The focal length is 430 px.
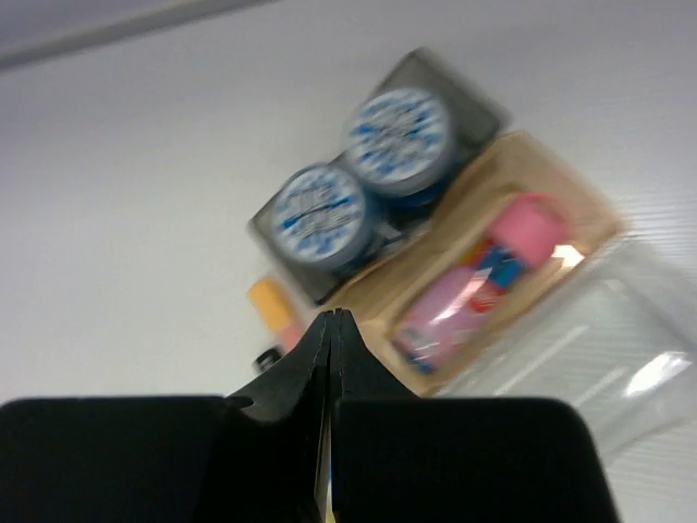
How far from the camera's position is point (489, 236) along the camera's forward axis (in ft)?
0.844

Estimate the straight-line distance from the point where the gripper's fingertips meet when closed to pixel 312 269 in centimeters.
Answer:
12.6

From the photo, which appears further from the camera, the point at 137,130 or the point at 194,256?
the point at 137,130

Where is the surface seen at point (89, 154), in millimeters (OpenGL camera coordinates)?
(-284, 120, -464)

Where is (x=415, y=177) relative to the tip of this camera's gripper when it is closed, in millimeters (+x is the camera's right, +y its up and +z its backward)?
(42, 69, -97)

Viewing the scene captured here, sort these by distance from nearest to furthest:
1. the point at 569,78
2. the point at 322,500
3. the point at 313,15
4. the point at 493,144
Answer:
1. the point at 322,500
2. the point at 493,144
3. the point at 569,78
4. the point at 313,15

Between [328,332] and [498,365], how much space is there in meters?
0.196

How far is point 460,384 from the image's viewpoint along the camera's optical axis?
0.939ft

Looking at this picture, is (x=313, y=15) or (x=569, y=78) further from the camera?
(x=313, y=15)

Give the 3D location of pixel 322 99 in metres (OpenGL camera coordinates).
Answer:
(-0.023, 0.139, -0.363)

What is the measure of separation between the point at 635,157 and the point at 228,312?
318 millimetres

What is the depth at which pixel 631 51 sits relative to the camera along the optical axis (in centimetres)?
28.1

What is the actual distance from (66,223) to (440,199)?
16.14 inches

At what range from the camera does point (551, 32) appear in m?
0.302

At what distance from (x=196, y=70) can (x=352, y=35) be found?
0.166m

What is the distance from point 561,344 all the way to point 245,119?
1.040 ft

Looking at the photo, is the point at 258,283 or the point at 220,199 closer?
the point at 258,283

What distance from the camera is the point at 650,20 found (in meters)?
0.279

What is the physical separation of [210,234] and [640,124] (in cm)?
33.6

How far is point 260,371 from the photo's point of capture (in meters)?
0.332

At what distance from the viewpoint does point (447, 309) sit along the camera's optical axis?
25.3 centimetres

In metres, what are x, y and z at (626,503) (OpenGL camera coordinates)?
(0.158, -0.137, -0.244)

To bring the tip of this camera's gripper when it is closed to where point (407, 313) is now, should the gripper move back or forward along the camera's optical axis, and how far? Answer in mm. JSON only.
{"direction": "forward", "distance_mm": 113}

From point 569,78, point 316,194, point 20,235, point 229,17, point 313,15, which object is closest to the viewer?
point 316,194

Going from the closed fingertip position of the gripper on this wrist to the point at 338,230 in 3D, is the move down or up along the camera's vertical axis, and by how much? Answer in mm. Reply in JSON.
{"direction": "up", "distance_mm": 40}

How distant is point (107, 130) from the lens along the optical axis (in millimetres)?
460

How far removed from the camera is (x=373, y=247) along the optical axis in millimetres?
269
